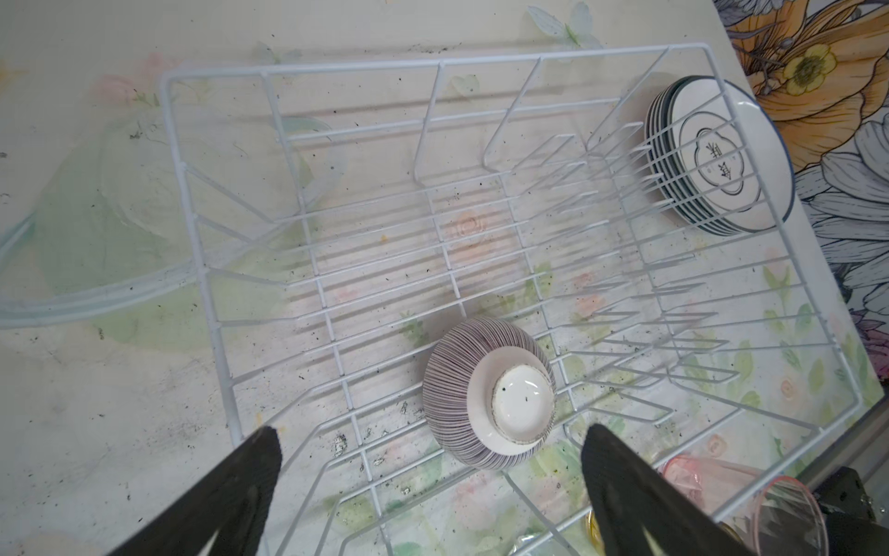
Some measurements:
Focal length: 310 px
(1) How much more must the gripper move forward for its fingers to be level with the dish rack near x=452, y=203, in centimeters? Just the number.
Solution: 25.3
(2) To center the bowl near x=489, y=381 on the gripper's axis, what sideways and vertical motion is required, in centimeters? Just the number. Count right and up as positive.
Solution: +4.1, -7.5
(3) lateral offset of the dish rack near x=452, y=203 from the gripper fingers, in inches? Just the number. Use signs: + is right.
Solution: +0.9
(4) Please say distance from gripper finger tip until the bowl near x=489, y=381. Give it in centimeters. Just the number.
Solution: 13.0
